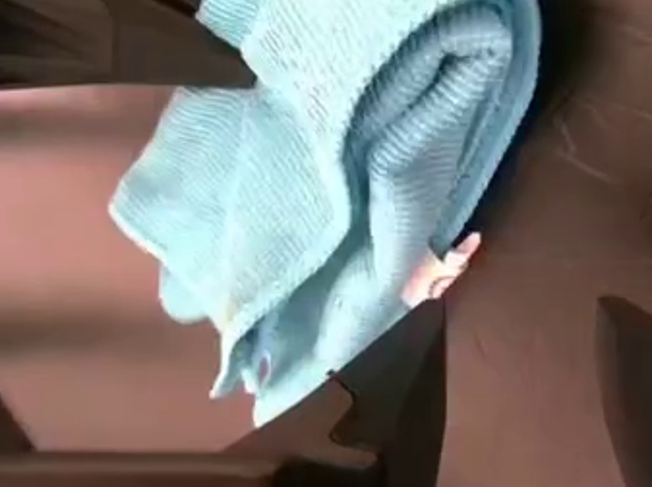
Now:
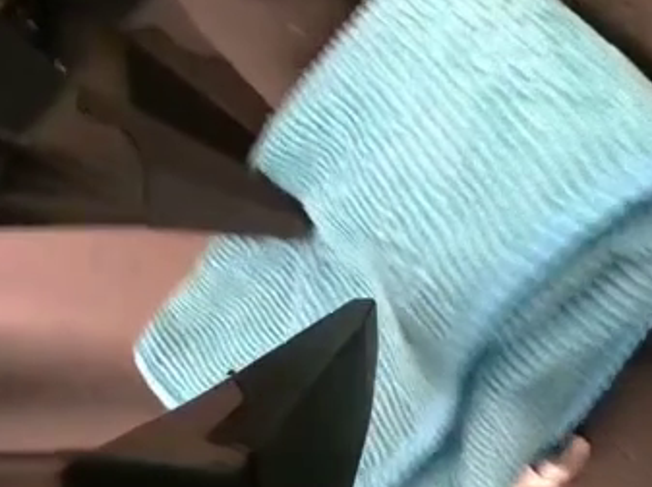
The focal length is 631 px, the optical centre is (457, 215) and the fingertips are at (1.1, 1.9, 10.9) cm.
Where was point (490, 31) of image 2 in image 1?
out of view
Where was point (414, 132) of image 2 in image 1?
out of view
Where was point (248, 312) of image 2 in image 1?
[203, 155]
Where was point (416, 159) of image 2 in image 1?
out of view
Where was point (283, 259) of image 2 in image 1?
[229, 105]
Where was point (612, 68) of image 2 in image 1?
out of view
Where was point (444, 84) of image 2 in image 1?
out of view
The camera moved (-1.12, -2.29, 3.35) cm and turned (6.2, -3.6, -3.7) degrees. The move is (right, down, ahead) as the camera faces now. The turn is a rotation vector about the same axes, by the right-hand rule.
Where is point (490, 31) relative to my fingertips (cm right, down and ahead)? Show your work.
In image 1: out of view, so can't triangulate
Depth ≈ 11.8 cm
Right of the camera = (x - centre x) · depth / focal length = (490 - 457) · 11.8 / 631 = 0.6 cm
Down from the camera = (y - centre y) · depth / focal length = (31 - 215) · 11.8 / 631 = -3.4 cm
Offset = (right, down, depth) - fingertips = (0.6, -3.4, 11.8) - (1.1, 1.9, 10.9) = (-0.5, -5.3, 0.9) cm
Between the fingers? no
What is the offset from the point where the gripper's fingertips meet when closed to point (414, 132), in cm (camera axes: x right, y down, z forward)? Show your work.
In image 1: out of view, so can't triangulate
Depth ≈ 12.6 cm
Right of the camera = (x - centre x) · depth / focal length = (414 - 457) · 12.6 / 631 = -0.9 cm
Down from the camera = (y - centre y) · depth / focal length = (132 - 215) · 12.6 / 631 = -1.7 cm
Offset = (right, down, depth) - fingertips = (-0.9, -1.7, 12.6) - (1.1, 1.9, 10.9) = (-2.0, -3.6, 1.7) cm
Between the fingers? no
